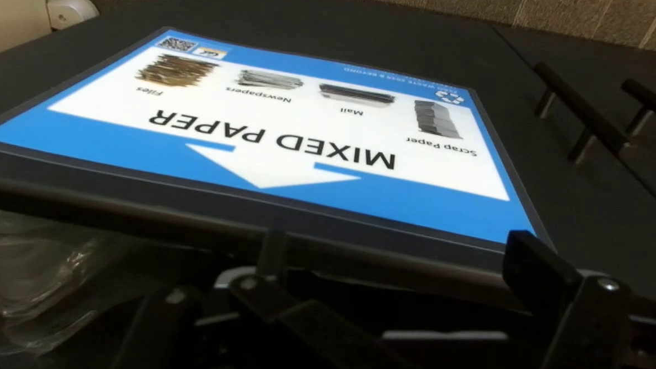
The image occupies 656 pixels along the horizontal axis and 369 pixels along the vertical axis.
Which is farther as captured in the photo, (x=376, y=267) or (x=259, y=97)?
(x=259, y=97)

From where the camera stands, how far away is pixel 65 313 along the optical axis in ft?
0.960

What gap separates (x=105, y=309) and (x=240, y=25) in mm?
288

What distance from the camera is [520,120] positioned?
32.3 cm

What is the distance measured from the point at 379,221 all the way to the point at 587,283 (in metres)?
0.089

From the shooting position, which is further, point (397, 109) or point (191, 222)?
point (397, 109)

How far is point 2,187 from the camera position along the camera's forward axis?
175mm

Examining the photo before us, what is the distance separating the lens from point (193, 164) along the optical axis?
7.96 inches

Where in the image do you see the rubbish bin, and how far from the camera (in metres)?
[351,36], 0.442 metres

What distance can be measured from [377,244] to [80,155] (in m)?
0.147

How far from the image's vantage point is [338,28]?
466mm

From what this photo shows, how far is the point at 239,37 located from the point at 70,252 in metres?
0.227

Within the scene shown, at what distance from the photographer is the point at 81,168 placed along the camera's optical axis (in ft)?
0.612

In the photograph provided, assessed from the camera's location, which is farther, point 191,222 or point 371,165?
point 371,165

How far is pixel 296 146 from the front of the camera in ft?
0.757

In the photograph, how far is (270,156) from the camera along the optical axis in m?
0.218

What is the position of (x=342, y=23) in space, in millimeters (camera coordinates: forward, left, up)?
(492, -18, 195)

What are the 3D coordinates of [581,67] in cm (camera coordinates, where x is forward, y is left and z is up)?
(51.0, -31.3, 14.5)
